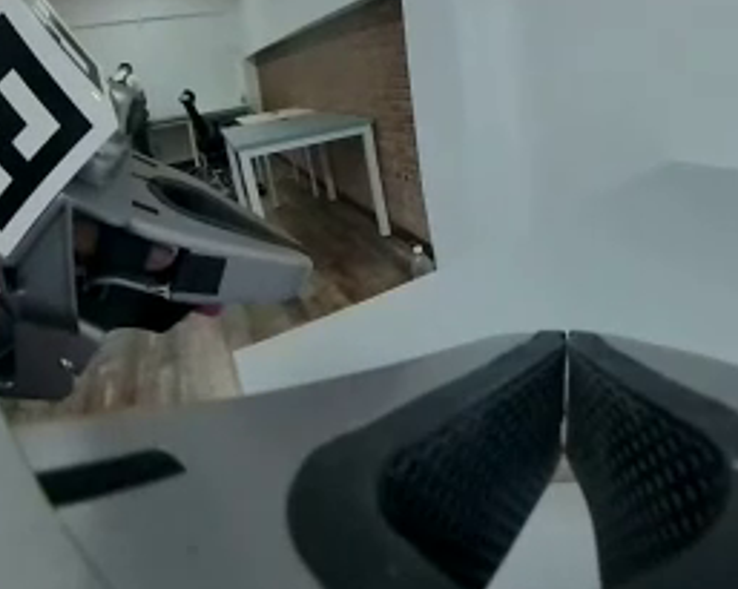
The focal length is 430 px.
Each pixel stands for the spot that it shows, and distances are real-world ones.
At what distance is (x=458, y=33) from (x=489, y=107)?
0.283 m

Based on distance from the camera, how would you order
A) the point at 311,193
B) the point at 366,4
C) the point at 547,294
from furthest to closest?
the point at 311,193 → the point at 366,4 → the point at 547,294

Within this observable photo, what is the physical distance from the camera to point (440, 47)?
1344mm

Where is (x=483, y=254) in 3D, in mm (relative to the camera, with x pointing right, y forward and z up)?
(186, 727, 61)

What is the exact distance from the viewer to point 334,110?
10.608ft

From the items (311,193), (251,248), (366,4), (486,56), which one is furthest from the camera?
(311,193)

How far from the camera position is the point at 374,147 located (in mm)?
2706

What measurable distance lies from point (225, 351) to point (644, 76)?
2.068 m

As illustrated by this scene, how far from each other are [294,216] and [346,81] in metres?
1.223

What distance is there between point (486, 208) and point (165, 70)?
6095 millimetres

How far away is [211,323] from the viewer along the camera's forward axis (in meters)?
2.468

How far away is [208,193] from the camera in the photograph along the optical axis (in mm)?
261

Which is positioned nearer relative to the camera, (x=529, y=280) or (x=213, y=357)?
(x=529, y=280)

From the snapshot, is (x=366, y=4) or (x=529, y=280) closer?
(x=529, y=280)

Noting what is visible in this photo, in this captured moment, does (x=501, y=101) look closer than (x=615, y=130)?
No

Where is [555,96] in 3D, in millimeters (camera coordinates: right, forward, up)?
(560, 1181, 604)

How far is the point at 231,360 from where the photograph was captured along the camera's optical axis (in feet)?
7.043

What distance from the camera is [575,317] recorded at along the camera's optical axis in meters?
0.517

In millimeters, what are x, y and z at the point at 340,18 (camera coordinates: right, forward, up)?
(-315, 2629, 1762)

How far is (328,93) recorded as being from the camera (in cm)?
325.1

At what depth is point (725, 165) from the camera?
76.1 cm

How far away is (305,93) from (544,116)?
3086 millimetres

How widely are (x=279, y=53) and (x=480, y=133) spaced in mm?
3820
